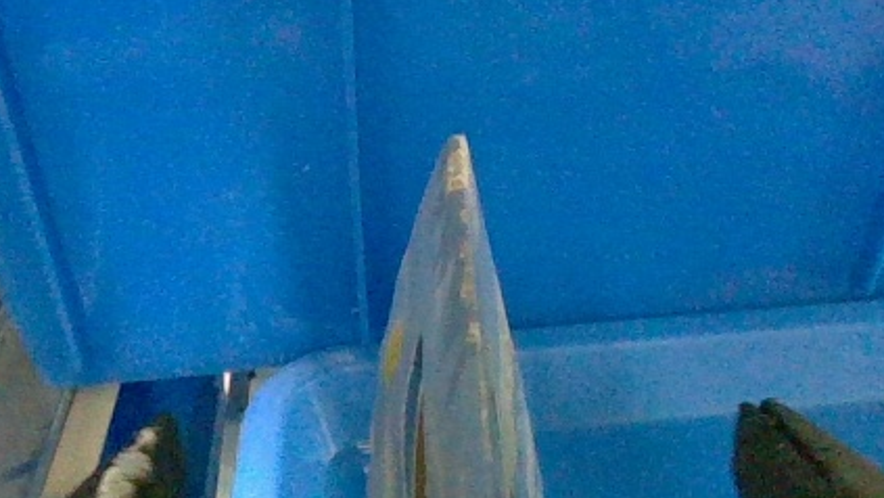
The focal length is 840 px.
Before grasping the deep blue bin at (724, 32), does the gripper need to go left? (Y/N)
N.
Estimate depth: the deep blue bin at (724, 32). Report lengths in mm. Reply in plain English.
The camera depth at the deep blue bin at (724, 32) is 252 millimetres.
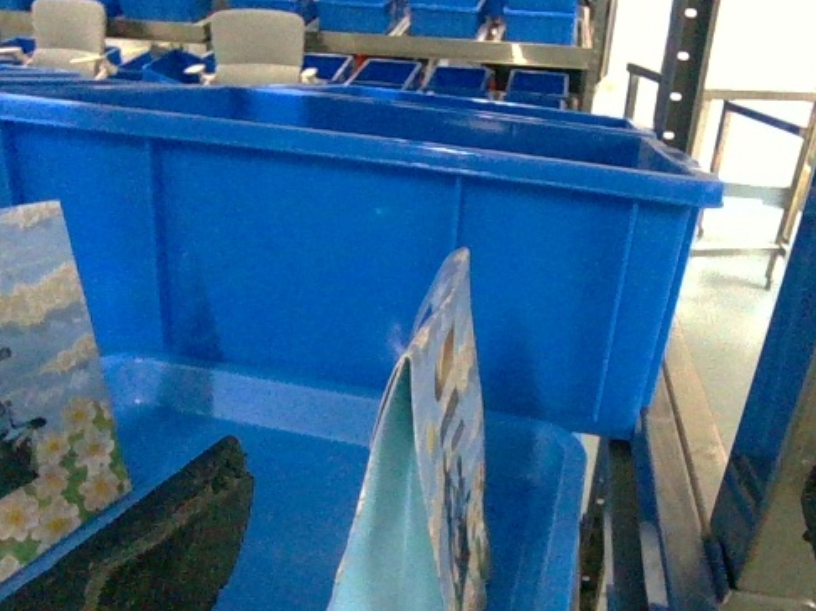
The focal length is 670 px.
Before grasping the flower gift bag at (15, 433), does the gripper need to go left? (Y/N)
Y.
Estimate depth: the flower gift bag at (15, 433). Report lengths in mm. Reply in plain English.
The camera depth at the flower gift bag at (15, 433) is 296 millimetres.
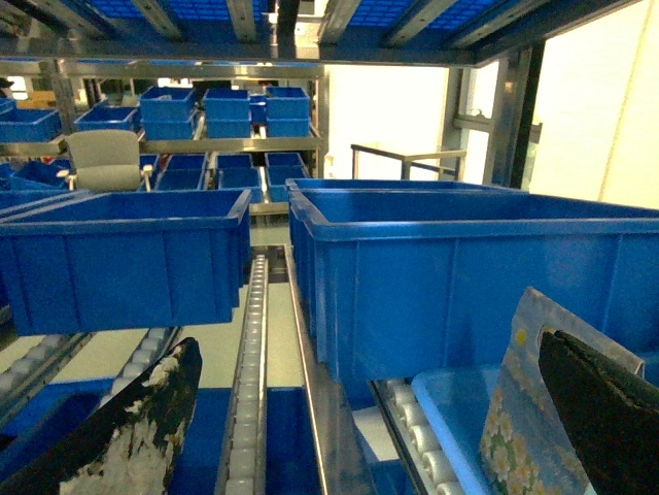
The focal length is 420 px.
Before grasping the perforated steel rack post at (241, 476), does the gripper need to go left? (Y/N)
Y.
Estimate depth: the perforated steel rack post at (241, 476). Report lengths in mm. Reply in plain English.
The camera depth at the perforated steel rack post at (241, 476) is 344 millimetres.
